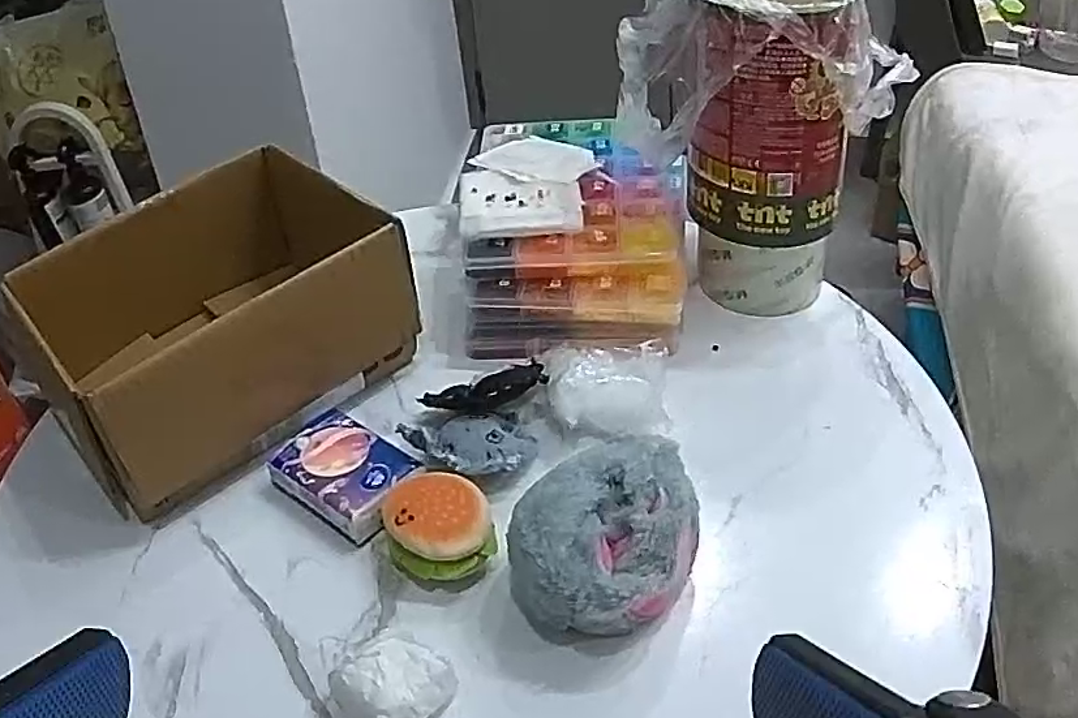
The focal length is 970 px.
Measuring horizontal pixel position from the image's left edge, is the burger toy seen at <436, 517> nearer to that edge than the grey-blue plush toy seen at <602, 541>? yes
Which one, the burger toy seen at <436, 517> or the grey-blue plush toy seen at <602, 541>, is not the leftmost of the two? the grey-blue plush toy
